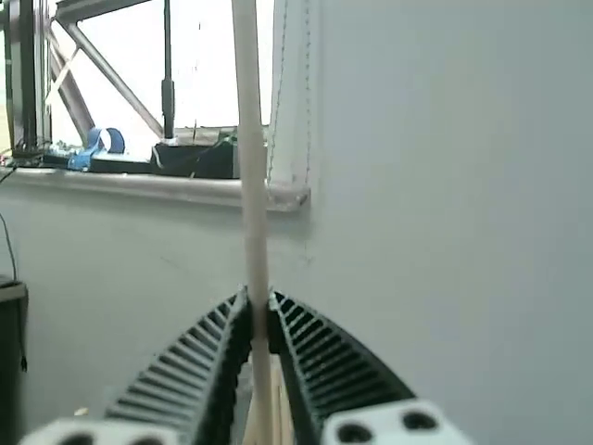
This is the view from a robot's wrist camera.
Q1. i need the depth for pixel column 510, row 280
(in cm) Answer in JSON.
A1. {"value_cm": 42.3}

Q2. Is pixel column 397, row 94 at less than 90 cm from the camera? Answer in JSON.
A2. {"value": true}

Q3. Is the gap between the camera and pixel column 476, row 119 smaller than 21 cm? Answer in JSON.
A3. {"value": false}

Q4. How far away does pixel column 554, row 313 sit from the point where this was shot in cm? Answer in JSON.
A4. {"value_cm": 40.0}

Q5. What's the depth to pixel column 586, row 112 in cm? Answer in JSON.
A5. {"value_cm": 37.8}

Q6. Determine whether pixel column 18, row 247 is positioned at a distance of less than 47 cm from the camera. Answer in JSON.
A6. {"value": false}

